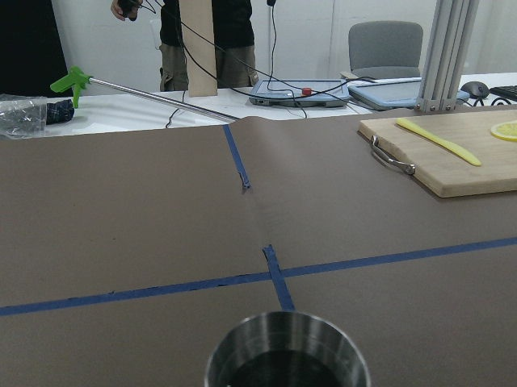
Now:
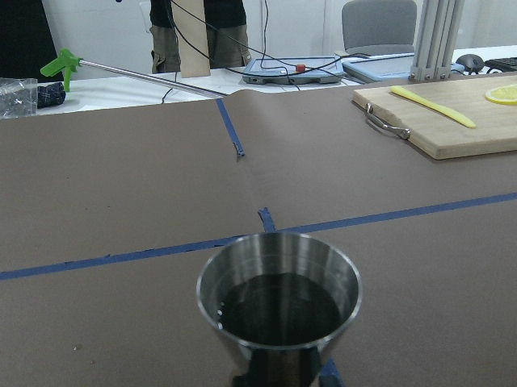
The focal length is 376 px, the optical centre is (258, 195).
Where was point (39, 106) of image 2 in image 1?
[47, 123]
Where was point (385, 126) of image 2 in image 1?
[390, 161]
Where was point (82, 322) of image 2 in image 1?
[84, 365]
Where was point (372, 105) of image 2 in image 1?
[378, 137]
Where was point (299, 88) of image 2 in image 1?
[305, 112]
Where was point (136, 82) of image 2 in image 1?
[144, 101]
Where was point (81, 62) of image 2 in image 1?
[90, 80]
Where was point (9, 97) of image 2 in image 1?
[18, 115]
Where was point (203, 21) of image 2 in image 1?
[210, 42]
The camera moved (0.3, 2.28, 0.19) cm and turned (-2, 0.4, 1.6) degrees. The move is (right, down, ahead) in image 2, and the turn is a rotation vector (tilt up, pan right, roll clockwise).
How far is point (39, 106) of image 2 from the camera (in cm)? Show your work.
Match in image 1: (47, 123)
Lens distortion: small
Without the rotation = (47, 123) rotated by (2, -0.4, -1.6) degrees = (40, 115)
Parallax in y = 115 − 106 = 9 px, too small to triangulate
Depth ≈ 97.3 cm
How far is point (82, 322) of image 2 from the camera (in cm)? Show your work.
Match in image 1: (84, 365)
Lens distortion: small
Without the rotation = (84, 365) rotated by (2, -0.4, -1.6) degrees = (88, 355)
Parallax in y = 355 − 322 = 33 px
Pixels from centre = 355 − 195 = 160 px
Depth = (focal length × move down − pixels from centre × move ahead) / parallax = (376 × 2.28 − 160 × 0.19) / 33 = (857.28 − 30.4) / 33 = 826.88 / 33 = 25.1 cm
